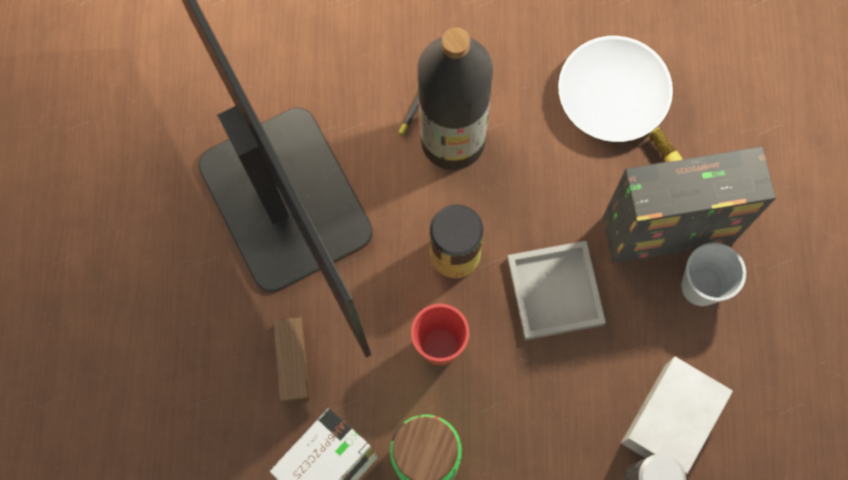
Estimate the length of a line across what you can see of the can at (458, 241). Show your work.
Real size ≈ 6.3 cm
Edges: (430, 241), (482, 241)
Apparent size = 482 - 430 = 52 px
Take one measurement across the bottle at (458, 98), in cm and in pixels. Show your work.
Real size ≈ 8.4 cm
Edges: (418, 98), (489, 98)
Apparent size = 489 - 418 = 71 px
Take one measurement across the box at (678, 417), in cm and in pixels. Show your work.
Real size ≈ 8.4 cm
Edges: (646, 399), (708, 434)
Apparent size = √((708 - 646)² + (434 - 399)²) = 71 px
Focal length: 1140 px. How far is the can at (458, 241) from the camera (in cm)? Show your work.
Depth = focal length × real size / apparent size = 1140 × 6.3 / 52 = 138.1 cm
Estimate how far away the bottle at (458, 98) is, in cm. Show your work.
Depth = focal length × real size / apparent size = 1140 × 8.4 / 71 = 134.9 cm
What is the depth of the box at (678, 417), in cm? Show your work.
Depth = focal length × real size / apparent size = 1140 × 8.4 / 71 = 134.9 cm
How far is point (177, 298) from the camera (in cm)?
149.7
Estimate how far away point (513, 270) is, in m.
1.484
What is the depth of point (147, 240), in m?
1.519
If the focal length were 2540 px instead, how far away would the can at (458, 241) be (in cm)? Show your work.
Depth = focal length × real size / apparent size = 2540 × 6.3 / 52 = 307.7 cm
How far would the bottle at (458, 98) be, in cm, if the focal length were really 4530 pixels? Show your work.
Depth = focal length × real size / apparent size = 4530 × 8.4 / 71 = 535.9 cm
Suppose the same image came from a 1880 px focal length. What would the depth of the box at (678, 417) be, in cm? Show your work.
Depth = focal length × real size / apparent size = 1880 × 8.4 / 71 = 222.4 cm
